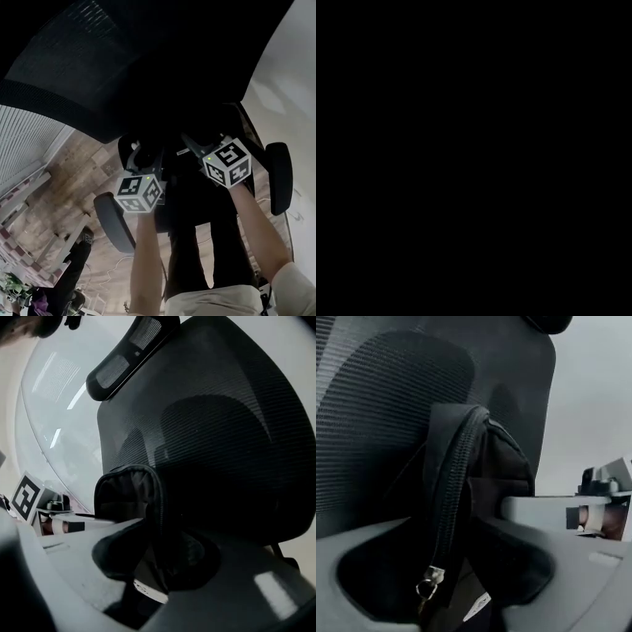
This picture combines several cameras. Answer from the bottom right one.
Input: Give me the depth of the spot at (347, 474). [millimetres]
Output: Somewhere near 94 millimetres.
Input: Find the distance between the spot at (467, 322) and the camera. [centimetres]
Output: The depth is 13 centimetres.
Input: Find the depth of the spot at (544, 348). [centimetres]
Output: 28 centimetres.
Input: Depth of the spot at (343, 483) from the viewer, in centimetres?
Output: Maybe 9 centimetres.
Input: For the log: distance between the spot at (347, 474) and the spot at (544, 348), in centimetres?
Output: I get 47 centimetres.
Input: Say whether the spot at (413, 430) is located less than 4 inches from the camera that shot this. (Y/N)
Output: N
